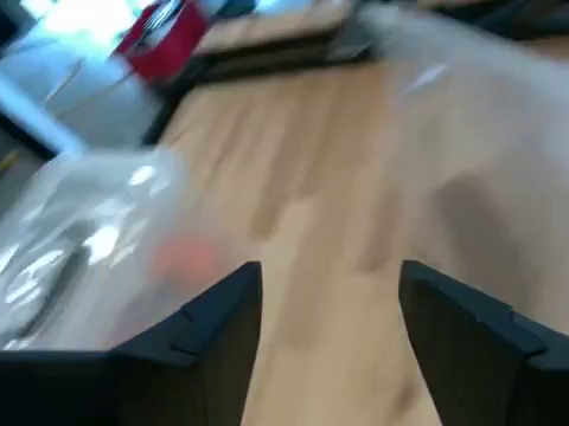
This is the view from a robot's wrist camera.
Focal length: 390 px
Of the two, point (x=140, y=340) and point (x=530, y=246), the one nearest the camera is point (x=140, y=340).
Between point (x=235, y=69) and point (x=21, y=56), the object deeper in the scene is point (x=21, y=56).
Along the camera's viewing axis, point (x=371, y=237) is 38.6cm out.
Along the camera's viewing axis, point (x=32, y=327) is 27.1cm out.
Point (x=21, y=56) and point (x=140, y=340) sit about 480.8cm from each other.
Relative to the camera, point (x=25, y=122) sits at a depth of 141.7cm.
